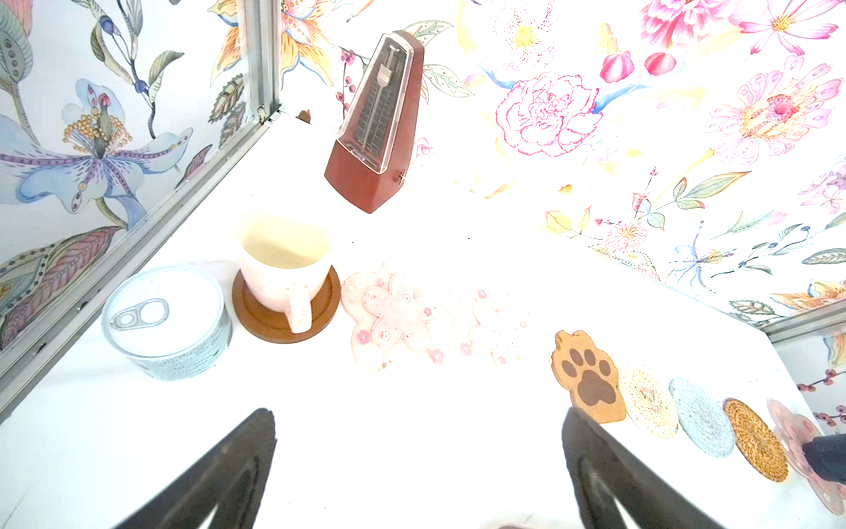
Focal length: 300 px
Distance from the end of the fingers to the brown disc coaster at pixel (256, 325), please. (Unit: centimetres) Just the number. 25.9
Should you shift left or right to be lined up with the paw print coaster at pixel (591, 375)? right
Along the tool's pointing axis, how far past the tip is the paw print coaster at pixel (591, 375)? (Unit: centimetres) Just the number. 24.1
